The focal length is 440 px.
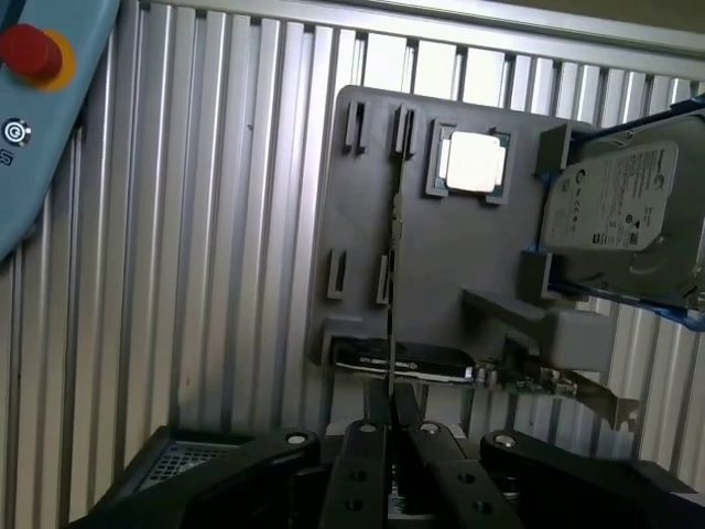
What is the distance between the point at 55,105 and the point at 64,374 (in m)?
0.196

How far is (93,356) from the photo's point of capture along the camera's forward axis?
0.330 metres

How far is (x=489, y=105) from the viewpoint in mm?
341

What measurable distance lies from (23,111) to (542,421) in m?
0.449

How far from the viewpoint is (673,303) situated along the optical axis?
21.7 centimetres

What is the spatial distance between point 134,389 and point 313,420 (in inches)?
5.58

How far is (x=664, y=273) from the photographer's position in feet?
0.728

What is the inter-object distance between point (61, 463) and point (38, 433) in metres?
0.029

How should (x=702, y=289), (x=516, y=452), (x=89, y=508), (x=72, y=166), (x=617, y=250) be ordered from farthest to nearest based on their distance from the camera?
(x=89, y=508) → (x=72, y=166) → (x=617, y=250) → (x=702, y=289) → (x=516, y=452)

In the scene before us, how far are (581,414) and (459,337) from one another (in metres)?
0.136

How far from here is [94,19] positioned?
0.887ft

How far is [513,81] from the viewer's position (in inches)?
13.47

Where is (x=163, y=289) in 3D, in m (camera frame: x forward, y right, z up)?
(0.331, -0.144, -0.015)

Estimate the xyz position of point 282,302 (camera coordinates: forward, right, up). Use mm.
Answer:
(341, -54, -26)

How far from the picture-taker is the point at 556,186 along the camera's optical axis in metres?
0.325

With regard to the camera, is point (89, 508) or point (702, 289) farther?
point (89, 508)

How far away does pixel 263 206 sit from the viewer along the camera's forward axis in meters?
0.334

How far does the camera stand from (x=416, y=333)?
1.127 ft

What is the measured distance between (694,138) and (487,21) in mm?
191

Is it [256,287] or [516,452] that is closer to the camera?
[516,452]

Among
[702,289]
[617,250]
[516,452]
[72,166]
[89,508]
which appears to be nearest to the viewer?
[516,452]

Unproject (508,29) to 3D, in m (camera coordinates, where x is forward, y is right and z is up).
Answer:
(0.342, 0.125, 0.191)
